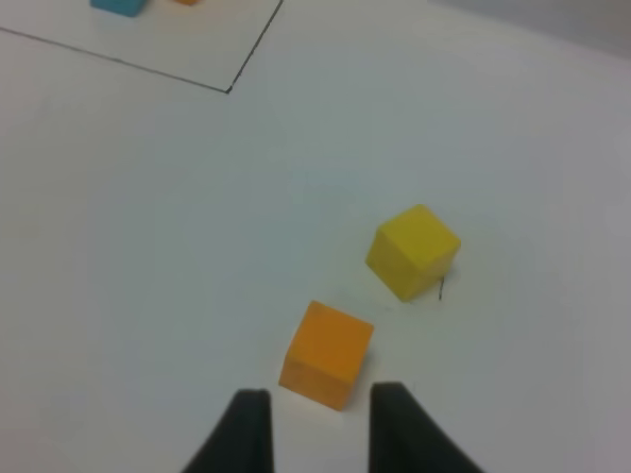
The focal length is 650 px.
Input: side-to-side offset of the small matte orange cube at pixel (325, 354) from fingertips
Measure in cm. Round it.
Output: 2 cm to the right or so.
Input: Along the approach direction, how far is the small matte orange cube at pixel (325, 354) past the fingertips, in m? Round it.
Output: Looks like 0.21 m.
